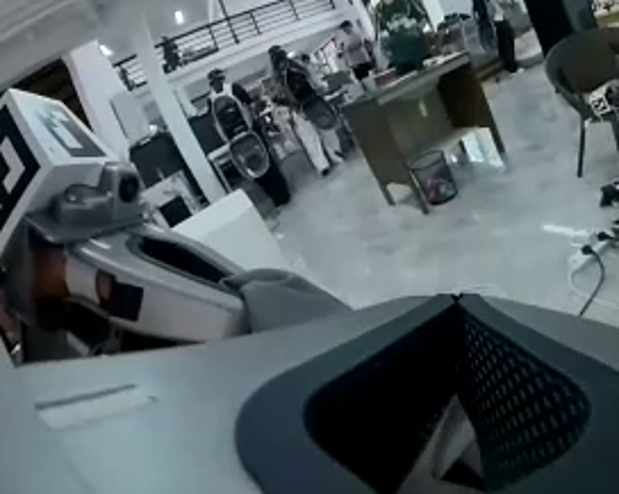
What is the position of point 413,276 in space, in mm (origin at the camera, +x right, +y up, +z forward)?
(446, -146, 1544)

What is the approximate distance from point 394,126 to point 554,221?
1.055m

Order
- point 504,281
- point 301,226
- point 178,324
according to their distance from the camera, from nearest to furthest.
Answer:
point 178,324 < point 504,281 < point 301,226

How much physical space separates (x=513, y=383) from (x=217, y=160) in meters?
4.472

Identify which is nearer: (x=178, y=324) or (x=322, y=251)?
(x=178, y=324)

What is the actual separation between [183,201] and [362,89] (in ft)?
8.779

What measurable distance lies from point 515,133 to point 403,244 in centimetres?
128.6

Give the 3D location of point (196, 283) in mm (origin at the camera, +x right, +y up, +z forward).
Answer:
(-58, -20, 196)

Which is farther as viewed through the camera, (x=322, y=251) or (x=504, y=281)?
(x=322, y=251)

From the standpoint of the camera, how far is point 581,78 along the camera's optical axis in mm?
1016

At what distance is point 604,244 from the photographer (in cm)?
89.3

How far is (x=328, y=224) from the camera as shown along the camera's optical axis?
2664 millimetres

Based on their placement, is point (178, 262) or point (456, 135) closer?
point (178, 262)

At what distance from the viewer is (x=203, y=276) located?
0.797ft

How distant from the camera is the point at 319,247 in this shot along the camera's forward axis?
7.905ft

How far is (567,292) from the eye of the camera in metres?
0.910

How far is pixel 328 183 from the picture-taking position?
3.672m

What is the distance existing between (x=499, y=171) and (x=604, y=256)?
1.051 meters

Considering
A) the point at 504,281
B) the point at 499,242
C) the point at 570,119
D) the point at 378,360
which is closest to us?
the point at 378,360

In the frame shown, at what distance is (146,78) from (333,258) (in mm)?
3269

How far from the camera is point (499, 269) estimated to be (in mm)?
1213

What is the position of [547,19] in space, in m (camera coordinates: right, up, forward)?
(1.742, 1.729, 1.794)

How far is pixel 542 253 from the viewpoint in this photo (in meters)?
1.105
